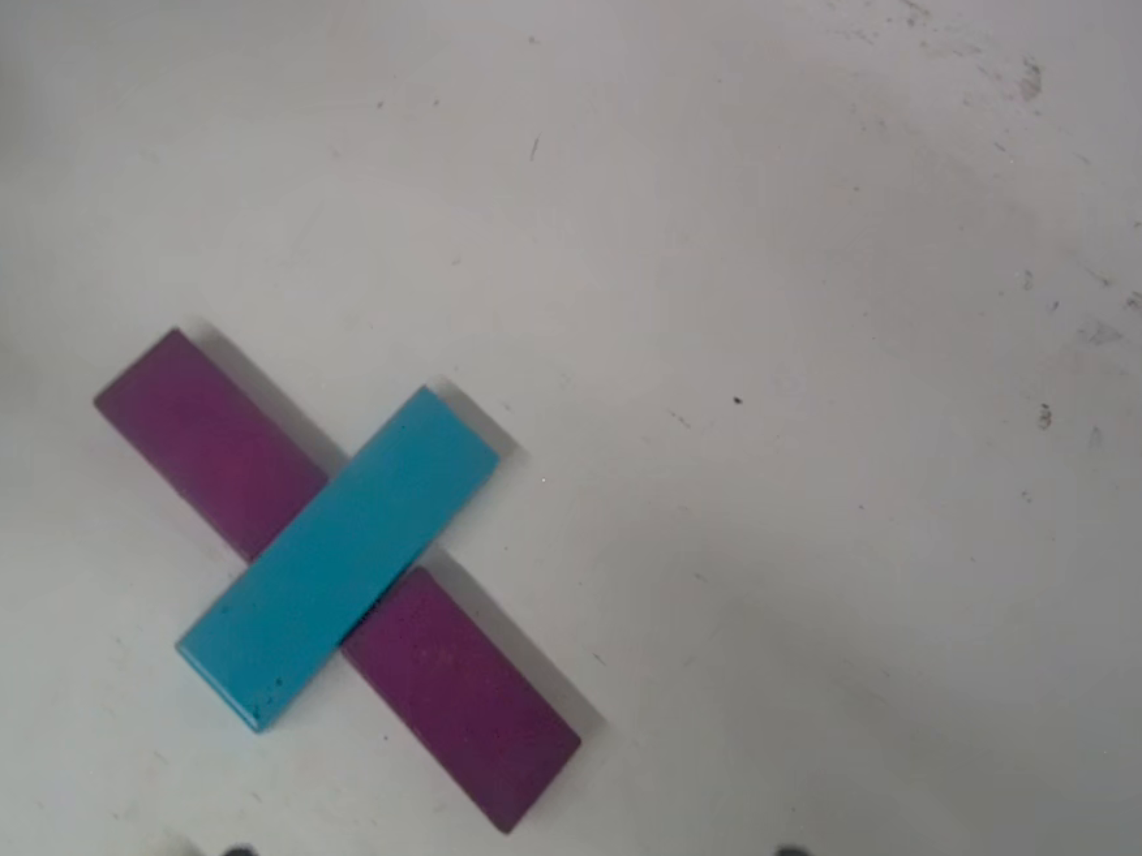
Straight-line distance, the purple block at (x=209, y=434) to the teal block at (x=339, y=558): 0.048 meters.
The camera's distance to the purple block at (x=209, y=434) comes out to 0.236 meters.
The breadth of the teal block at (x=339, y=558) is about 0.030 meters.
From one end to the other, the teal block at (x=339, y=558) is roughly 0.089 meters.
